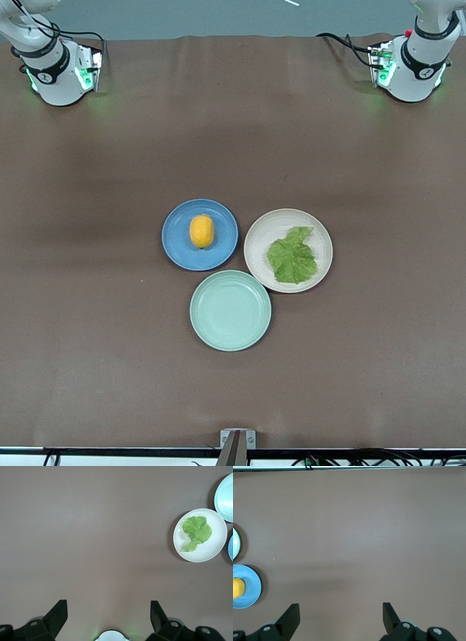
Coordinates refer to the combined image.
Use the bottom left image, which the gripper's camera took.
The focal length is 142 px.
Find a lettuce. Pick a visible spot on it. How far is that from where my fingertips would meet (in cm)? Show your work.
Where the fingertips would meet: at (108, 608), depth ≈ 16.4 cm
Lettuce: at (196, 531), depth ≈ 60.0 cm
Forward = object depth - fingertip depth = 60.0 - 16.4 = 43.6 cm
Right of the fingertips ≈ 34.9 cm
Down from the fingertips ≈ -16.2 cm
Distance = √(forward² + right² + down²) = √(43.6² + 34.9² + (-16.2)²) = 58.1 cm
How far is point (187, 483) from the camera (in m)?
0.581
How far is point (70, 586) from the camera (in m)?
0.680
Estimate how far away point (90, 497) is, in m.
0.597
